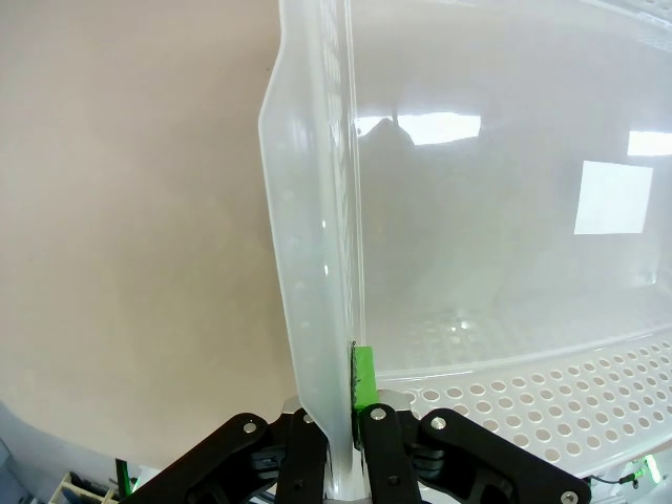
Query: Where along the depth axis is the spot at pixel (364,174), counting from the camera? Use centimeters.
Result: about 17.2 centimeters
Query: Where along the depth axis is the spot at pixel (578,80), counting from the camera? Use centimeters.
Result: about 14.5 centimeters
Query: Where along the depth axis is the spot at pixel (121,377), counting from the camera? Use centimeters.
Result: about 24.8 centimeters
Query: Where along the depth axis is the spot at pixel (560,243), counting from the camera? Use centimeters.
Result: about 18.2 centimeters
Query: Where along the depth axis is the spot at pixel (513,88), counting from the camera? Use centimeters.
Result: about 15.1 centimeters
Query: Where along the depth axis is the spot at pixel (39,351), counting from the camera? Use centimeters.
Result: about 25.3 centimeters
